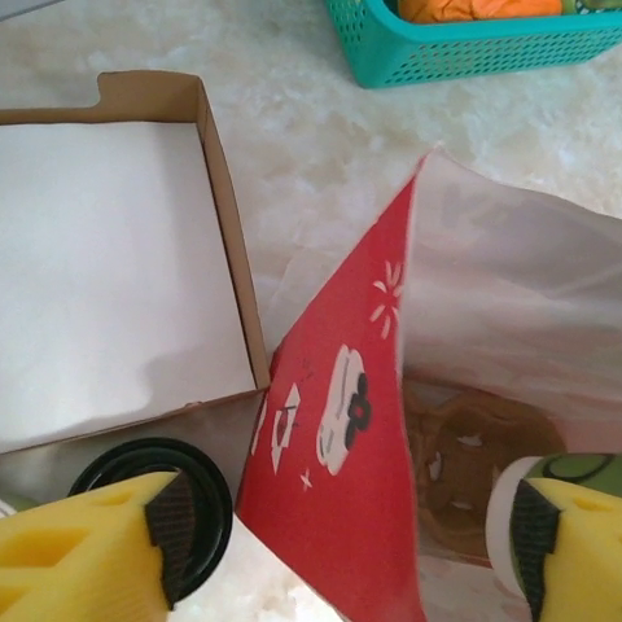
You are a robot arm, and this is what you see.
1. Should the gripper go down or up in the frame to widen its gap from the cardboard box at 171,100? Return JSON.
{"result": "down"}
2. Would the black lid need to move right or left in this photo to end up aligned with the gripper? Return JSON.
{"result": "right"}
3. To narrow the gripper's gap from the cardboard box at 171,100, is a move to the left or to the right needed? Return JSON.
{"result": "left"}
4. Looking at the picture, is the black lid down or up from the cardboard box at 171,100? Just say which. Return JSON.
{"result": "down"}
